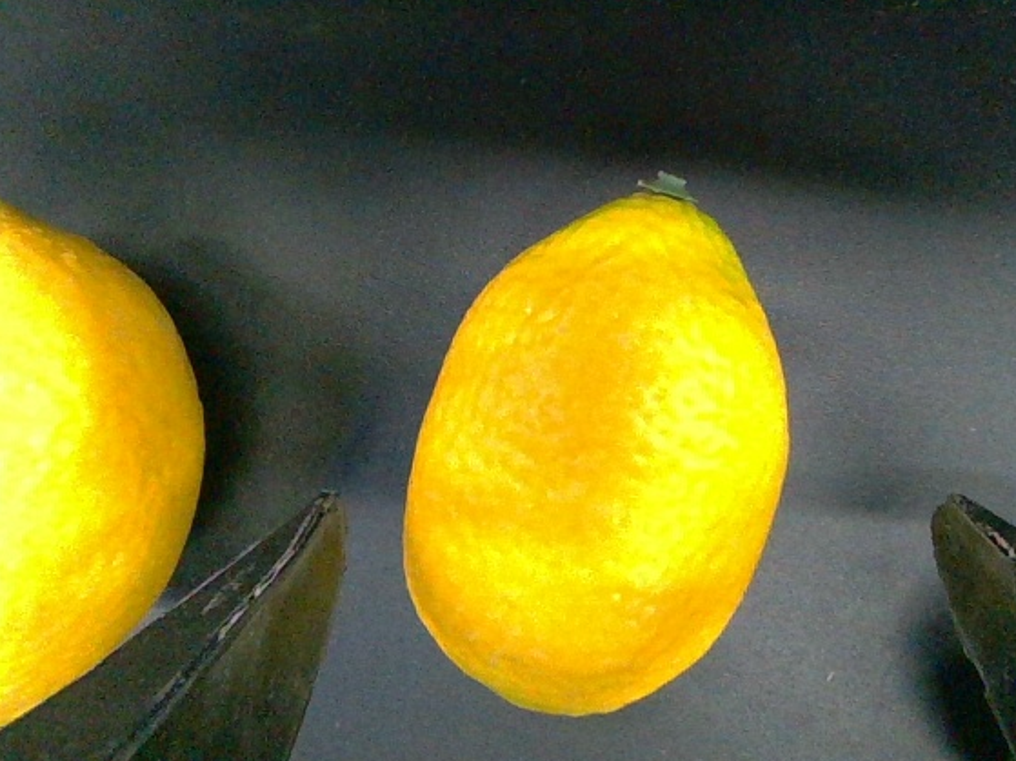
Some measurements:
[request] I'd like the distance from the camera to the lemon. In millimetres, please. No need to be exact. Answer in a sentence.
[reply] Looking through the camera, the lemon is about 93 mm away.
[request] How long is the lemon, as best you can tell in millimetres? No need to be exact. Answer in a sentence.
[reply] The true length of the lemon, not its pixel size, is 82 mm.
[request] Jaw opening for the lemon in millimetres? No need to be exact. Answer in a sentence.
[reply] The breadth of the lemon is about 54 mm.
